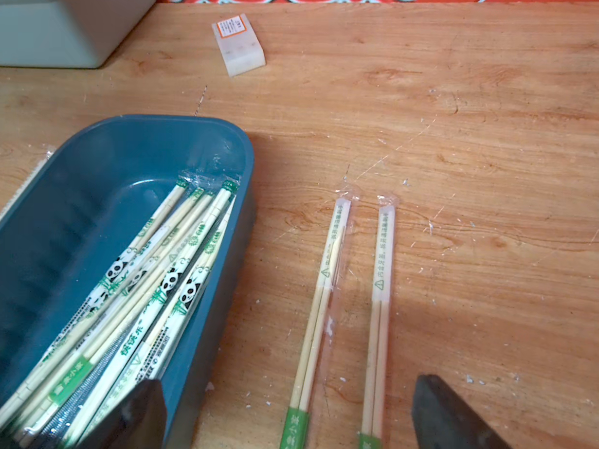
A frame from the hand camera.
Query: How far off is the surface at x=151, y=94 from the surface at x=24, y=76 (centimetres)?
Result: 22
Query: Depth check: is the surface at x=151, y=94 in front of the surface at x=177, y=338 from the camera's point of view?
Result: no
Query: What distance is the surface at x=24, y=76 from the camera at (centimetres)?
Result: 44
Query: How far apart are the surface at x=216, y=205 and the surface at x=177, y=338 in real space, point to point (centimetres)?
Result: 10
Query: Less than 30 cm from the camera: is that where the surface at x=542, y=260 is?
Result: yes
